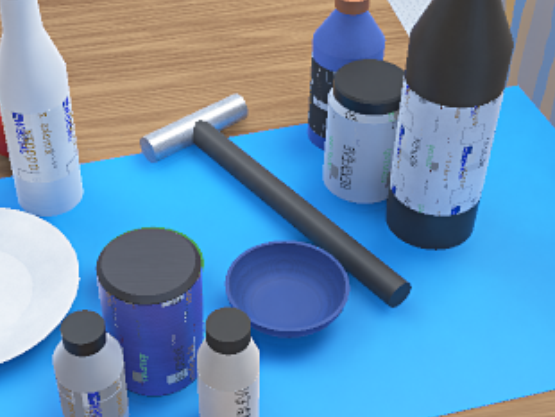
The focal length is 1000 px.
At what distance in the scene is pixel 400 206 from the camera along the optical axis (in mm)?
852

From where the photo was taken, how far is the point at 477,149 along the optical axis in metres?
0.796

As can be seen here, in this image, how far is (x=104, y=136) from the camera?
0.967 meters

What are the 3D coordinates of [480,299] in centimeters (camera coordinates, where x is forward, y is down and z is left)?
(82.3, 7.3, -16.2)

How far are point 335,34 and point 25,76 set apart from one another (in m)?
0.274

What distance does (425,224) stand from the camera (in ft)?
2.774

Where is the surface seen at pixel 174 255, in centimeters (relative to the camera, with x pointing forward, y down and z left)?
(69.5, 3.3, 7.2)

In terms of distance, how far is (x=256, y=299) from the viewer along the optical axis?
0.809 m

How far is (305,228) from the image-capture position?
85.3cm

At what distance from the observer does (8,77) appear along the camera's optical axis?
0.785 meters

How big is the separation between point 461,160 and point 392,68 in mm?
112

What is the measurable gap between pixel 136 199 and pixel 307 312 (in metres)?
0.202

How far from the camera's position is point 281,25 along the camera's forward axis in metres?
1.120

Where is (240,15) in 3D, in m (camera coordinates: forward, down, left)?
(1.136, -0.220, 0.042)

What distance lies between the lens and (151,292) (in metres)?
0.668
